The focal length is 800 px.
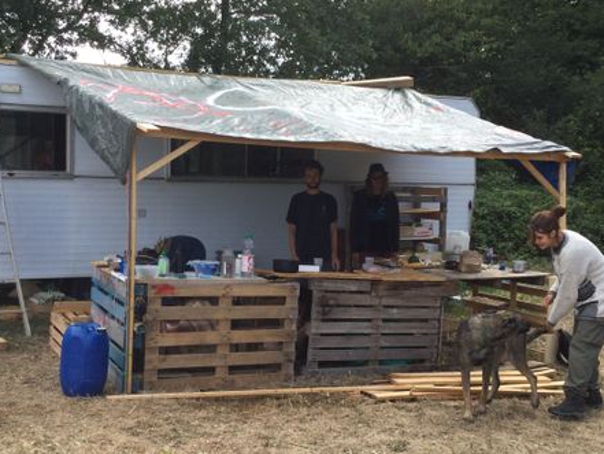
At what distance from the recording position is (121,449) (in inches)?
198

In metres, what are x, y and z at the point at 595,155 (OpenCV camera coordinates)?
(6.27, -1.52, 17.08)

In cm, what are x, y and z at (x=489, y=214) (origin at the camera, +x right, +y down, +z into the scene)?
(394, -26, 1675)

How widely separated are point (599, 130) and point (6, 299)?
12968 mm

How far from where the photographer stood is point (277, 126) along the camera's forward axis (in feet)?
21.8

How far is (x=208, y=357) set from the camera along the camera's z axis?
6.49 meters

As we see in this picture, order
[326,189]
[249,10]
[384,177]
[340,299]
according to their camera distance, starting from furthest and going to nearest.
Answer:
[249,10] > [326,189] > [384,177] > [340,299]

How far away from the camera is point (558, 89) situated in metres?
18.8

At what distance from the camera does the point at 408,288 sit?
7.25 meters

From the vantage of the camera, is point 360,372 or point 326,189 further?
point 326,189

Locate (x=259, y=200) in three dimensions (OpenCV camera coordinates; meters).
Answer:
(-0.52, -0.32, 9.81)

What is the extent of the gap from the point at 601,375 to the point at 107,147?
492 centimetres

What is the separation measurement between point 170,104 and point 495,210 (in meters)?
11.0

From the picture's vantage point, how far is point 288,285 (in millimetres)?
6659

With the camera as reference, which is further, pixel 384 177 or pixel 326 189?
pixel 326 189

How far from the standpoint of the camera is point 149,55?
60.5 ft

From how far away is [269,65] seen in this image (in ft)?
59.3

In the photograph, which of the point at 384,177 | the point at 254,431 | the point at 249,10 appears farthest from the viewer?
the point at 249,10

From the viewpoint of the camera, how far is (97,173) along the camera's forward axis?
360 inches

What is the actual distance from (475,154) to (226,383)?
9.74 ft

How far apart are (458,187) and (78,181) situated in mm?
5061

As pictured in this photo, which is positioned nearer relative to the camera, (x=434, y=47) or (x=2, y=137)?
(x=2, y=137)

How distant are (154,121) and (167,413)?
7.28 ft
